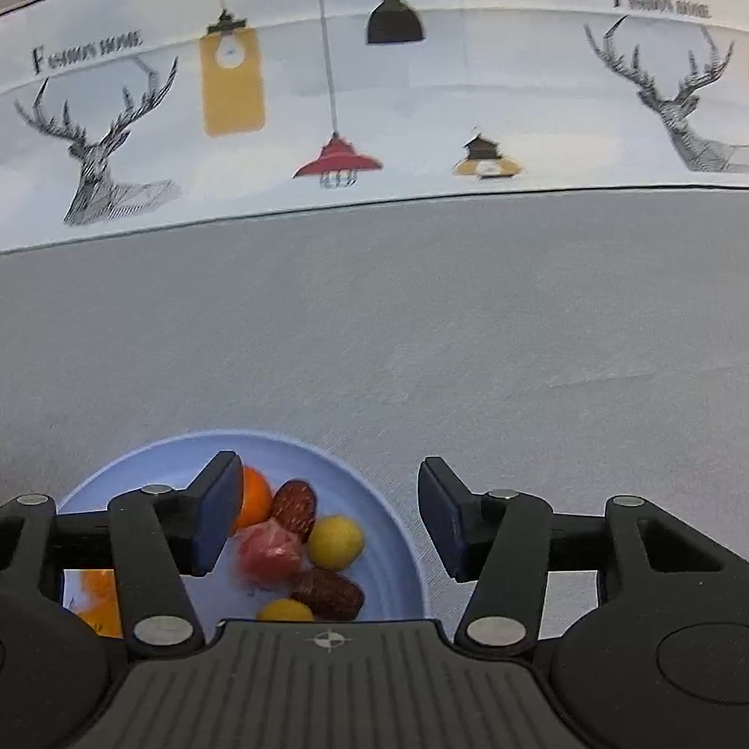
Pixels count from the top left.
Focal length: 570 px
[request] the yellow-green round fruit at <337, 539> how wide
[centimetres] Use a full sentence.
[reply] The width across the yellow-green round fruit at <337, 539> works out to 2.4 cm.
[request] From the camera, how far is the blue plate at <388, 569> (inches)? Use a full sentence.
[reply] From the lens, the blue plate at <388, 569> is about 9.4 in away.
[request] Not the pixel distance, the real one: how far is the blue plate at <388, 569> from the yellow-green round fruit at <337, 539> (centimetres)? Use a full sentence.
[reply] From the blue plate at <388, 569> to the yellow-green round fruit at <337, 539> it is 2.7 cm.
